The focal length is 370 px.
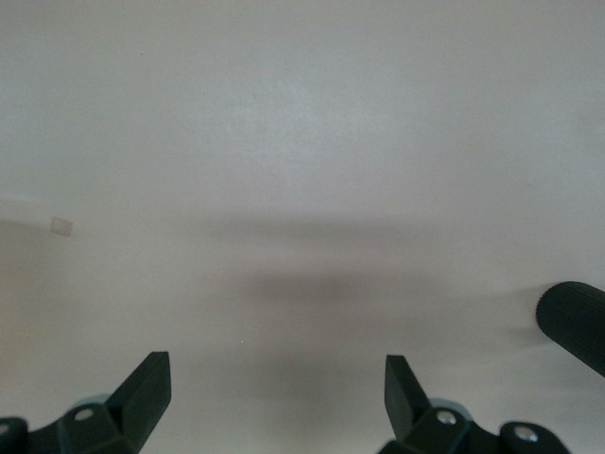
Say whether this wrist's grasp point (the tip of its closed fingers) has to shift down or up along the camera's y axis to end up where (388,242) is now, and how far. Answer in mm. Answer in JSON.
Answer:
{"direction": "up", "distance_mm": 40}

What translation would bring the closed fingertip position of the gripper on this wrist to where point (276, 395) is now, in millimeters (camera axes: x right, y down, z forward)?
(-32, 194, 389)

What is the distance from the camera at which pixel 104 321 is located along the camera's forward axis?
1.737ft

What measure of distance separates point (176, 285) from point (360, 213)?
0.28 metres

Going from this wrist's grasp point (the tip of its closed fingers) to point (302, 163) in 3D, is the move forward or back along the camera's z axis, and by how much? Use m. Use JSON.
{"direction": "forward", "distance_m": 0.332}

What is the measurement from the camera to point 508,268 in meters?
0.53

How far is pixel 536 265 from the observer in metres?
0.52

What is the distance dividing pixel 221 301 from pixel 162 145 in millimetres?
231

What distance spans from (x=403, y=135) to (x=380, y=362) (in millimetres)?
331

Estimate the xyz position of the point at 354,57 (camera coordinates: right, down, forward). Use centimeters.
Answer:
(6.5, -22.3, 47.4)

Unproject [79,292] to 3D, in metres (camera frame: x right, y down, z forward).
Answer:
(-0.324, 0.092, 0.522)

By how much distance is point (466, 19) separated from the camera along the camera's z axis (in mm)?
468

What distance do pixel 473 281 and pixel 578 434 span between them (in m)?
0.31

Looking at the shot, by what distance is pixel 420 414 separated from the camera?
114mm

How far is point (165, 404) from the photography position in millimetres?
174

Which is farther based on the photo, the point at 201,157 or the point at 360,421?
the point at 360,421

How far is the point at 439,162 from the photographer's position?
1.633ft

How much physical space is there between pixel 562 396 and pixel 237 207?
573 mm

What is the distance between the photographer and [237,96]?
0.48 meters

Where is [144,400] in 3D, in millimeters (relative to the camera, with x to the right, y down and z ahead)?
(-59, 63, 133)

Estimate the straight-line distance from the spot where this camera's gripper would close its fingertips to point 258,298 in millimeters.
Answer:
369

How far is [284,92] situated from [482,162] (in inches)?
11.24

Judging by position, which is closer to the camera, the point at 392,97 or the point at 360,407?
the point at 392,97

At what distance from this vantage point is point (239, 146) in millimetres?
491

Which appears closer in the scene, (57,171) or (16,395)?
(57,171)
